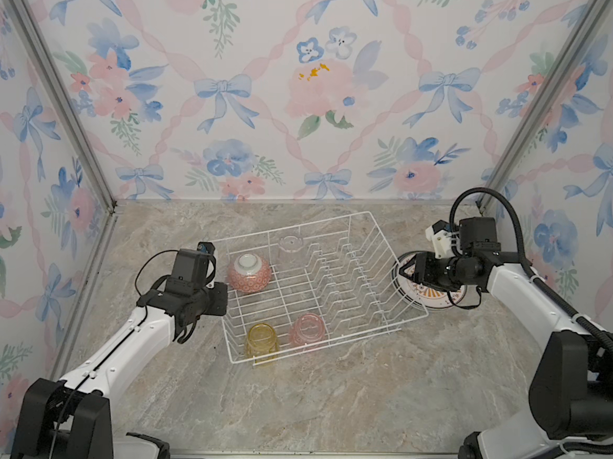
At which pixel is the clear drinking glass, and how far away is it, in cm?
(295, 250), 97.4 cm
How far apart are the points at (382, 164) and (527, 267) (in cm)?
62.4
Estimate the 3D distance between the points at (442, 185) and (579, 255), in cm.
42.9
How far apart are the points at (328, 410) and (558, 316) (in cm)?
49.4
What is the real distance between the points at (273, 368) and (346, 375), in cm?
16.7
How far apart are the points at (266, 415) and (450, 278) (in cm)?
47.7
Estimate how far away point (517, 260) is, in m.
0.644
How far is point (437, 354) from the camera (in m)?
0.919
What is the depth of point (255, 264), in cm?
98.8
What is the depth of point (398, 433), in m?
0.814
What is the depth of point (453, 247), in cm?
82.0
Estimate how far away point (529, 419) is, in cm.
53.0
